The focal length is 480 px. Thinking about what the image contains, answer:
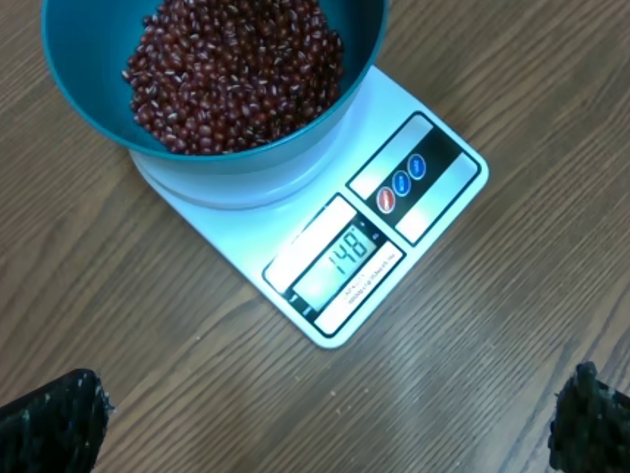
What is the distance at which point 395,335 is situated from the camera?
0.284 metres

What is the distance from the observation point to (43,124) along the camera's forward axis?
0.335 metres

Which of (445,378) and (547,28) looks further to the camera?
(547,28)

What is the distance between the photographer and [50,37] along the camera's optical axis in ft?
0.766

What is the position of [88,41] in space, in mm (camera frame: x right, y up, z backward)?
(-124, 107, -265)

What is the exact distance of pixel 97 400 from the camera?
9.7 cm

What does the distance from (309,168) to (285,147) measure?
0.059 meters

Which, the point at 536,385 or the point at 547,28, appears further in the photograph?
the point at 547,28

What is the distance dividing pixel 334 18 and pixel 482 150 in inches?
4.94

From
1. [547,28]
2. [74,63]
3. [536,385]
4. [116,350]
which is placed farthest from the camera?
[547,28]

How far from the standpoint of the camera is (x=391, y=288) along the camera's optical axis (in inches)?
10.88

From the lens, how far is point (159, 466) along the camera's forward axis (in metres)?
0.277

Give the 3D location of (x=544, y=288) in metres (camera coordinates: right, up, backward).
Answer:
(0.140, -0.032, -0.284)

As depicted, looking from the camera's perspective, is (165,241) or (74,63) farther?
(165,241)

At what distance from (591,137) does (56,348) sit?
0.365 metres

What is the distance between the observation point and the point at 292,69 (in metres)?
0.269

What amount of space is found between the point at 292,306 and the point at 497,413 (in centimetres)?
13.3

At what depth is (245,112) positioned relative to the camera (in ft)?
0.852

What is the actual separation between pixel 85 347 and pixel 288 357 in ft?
0.406

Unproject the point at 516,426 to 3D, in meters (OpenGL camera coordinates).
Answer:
(0.115, -0.109, -0.268)

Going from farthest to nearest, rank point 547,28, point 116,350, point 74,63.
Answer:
point 547,28 → point 116,350 → point 74,63

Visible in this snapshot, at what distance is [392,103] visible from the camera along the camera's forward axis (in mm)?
295

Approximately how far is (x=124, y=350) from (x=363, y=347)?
5.68 inches
